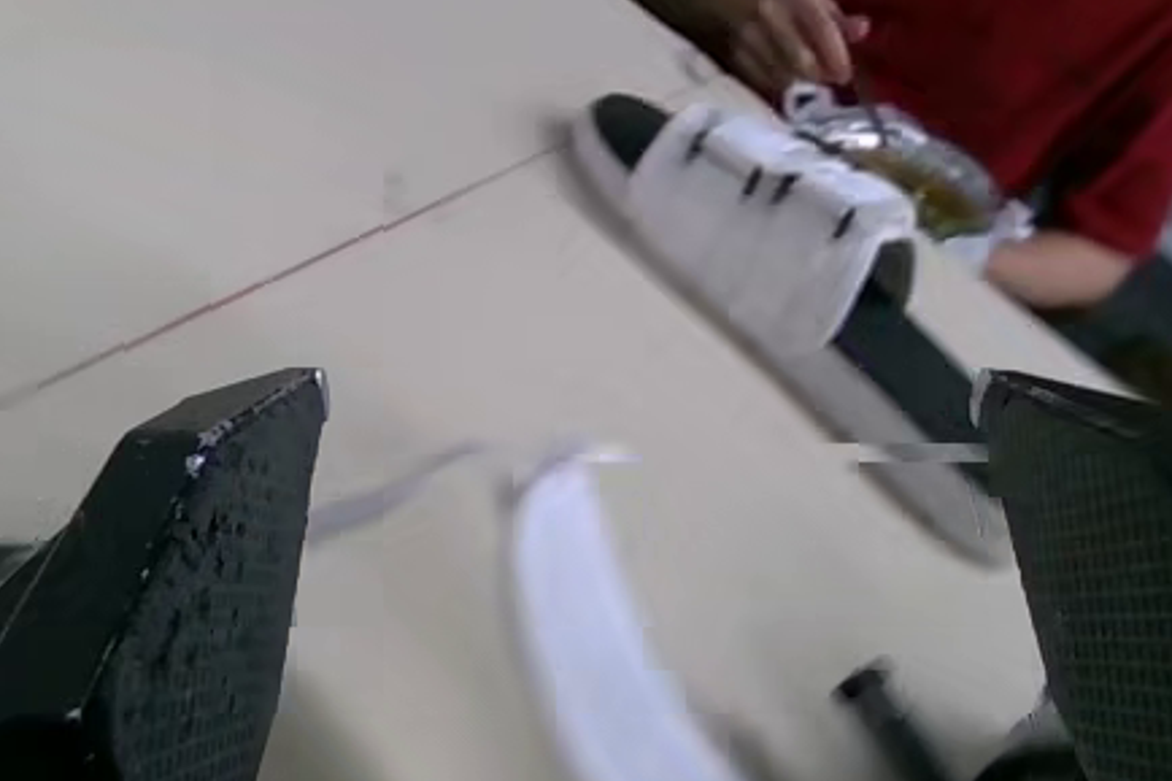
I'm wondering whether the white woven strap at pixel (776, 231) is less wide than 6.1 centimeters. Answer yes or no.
No.
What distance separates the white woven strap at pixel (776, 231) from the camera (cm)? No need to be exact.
About 42 centimeters.
